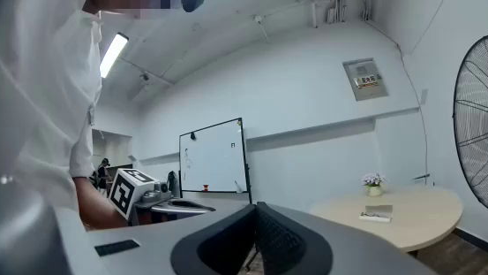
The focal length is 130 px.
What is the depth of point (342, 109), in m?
1.338
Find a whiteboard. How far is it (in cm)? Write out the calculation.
Pixel: (213, 161)
Edges: (209, 127), (214, 191)
Size in pixels = √((214 - 209)² + (191 - 127)²) = 64 px
Real size ≈ 86.5 cm
Depth = focal length × real size / size in pixels = 130 × 86.5 / 64 = 175.7 cm
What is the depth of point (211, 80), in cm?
215.4
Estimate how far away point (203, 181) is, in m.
1.719
